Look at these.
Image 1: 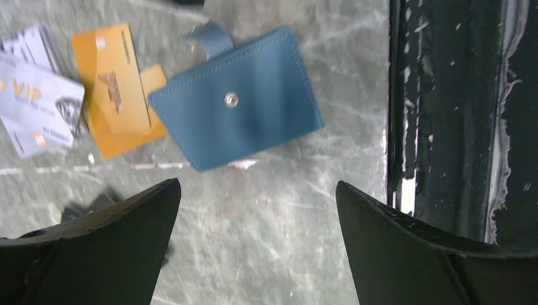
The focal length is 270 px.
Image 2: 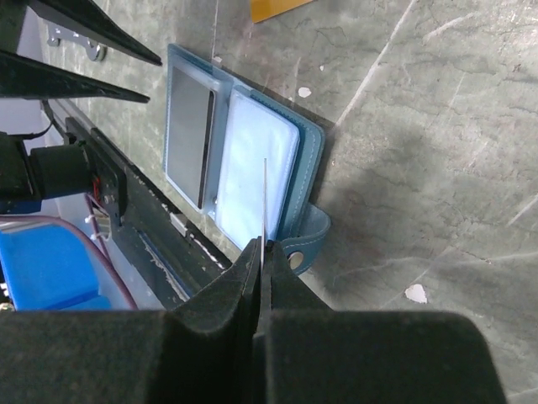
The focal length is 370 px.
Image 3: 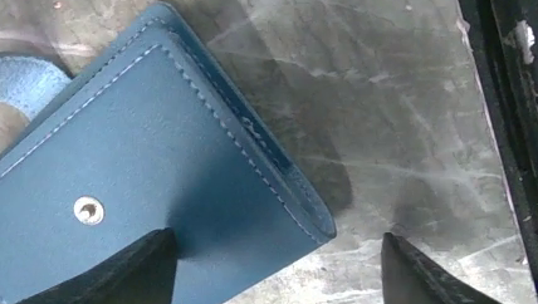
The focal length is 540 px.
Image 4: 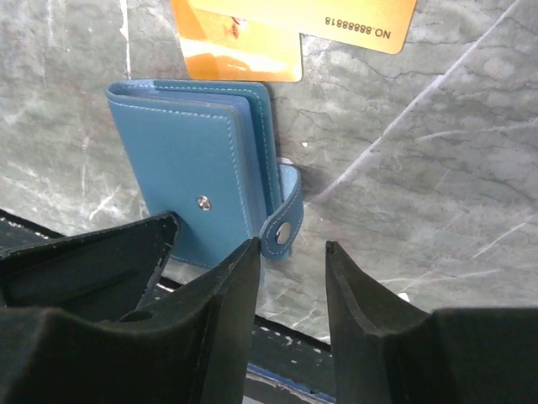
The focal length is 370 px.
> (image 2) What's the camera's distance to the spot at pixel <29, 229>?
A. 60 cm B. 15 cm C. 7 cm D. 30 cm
A
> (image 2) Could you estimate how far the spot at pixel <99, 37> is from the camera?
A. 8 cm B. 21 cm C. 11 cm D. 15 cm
B
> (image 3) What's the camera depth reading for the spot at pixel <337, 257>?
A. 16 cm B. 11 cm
A
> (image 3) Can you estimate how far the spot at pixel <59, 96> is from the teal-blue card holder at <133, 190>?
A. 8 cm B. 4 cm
B
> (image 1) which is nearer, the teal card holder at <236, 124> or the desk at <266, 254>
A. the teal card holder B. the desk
A
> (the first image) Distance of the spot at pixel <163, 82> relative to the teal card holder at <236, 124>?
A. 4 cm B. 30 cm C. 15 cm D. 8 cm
D
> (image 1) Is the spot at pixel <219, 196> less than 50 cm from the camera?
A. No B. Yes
B
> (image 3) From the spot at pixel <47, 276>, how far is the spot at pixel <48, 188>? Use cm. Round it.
3 cm
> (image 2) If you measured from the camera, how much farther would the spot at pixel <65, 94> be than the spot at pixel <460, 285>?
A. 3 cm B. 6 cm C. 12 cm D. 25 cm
B
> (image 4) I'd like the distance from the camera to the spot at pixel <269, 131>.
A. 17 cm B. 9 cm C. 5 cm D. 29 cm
A
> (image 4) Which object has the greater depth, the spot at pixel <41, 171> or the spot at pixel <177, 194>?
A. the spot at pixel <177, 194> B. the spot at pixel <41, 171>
B
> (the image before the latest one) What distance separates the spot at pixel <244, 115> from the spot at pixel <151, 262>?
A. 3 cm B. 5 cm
B
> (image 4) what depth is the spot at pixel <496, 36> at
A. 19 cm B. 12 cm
B
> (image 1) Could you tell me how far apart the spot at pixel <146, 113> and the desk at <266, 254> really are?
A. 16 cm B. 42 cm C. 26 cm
A
